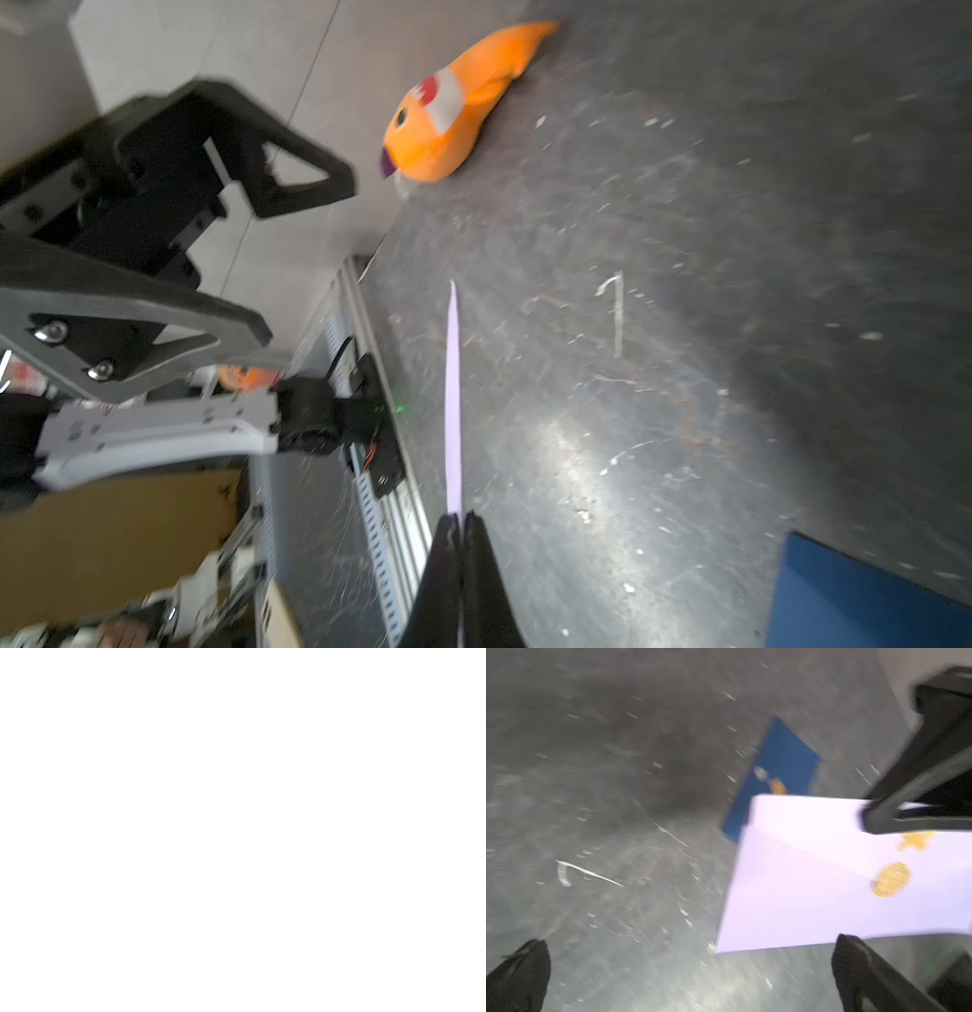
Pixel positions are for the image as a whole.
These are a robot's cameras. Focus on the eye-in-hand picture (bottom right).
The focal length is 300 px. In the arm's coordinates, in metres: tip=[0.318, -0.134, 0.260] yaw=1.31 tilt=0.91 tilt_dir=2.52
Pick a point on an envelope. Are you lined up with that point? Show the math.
Envelope: pixel (843, 898)
Where the gripper would land if it went straight down: (594, 924)
Error right in the image ≈ 0.128 m
Error up in the image ≈ 0.019 m
Image right, in the arm's axes = (cos(yaw), sin(yaw)) = (cos(1.31), sin(1.31)) = (0.258, 0.966)
Image up, in the arm's axes = (-sin(yaw), cos(yaw)) = (-0.966, 0.258)
Move = error right × image right + error up × image up = 0.128 × (0.258, 0.966) + 0.019 × (-0.966, 0.258) = (0.015, 0.129) m
Goal = tip + move = (0.318, -0.134) + (0.015, 0.129) = (0.333, -0.005) m
Distance to move = √(0.015² + 0.129²) = 0.130 m
Lined up (within 0.02 m)? 0.130 ≥ 0.02, so no
